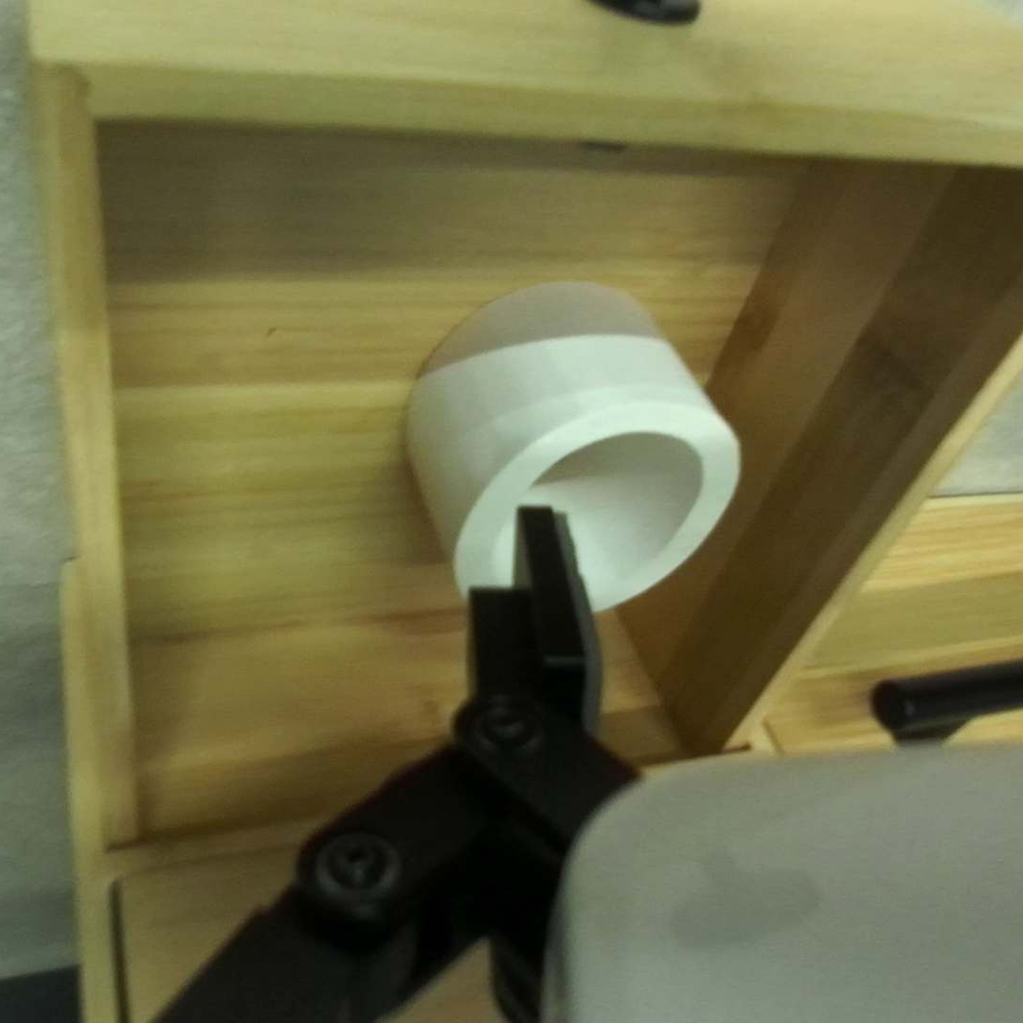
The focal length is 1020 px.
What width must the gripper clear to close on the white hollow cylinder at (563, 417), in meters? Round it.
Best guess: 0.06 m.
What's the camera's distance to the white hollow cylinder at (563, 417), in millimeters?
188 mm from the camera.
